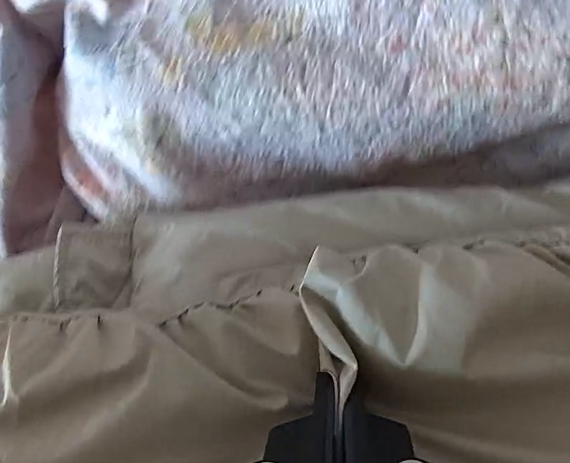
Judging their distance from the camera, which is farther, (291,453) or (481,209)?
(481,209)

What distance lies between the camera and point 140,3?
149 mm

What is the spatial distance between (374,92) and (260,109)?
42mm

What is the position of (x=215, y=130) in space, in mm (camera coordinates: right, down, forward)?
(-27, -39, 166)

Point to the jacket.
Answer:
(554,352)

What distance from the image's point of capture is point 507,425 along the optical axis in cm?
10.6

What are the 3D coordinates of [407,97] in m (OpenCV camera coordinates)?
(0.041, -0.047, 0.143)

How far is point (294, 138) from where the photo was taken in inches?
6.36

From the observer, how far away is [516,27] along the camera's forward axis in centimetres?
11.7

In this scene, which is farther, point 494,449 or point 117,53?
point 117,53

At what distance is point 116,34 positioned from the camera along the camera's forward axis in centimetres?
15.6

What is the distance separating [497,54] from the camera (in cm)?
12.4

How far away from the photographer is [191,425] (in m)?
0.12

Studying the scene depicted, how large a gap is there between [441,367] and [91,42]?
175 millimetres

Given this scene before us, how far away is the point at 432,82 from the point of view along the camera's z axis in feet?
0.45

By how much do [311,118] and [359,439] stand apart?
0.364 ft

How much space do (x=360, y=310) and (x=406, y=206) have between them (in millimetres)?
46

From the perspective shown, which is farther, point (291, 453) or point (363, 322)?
point (363, 322)
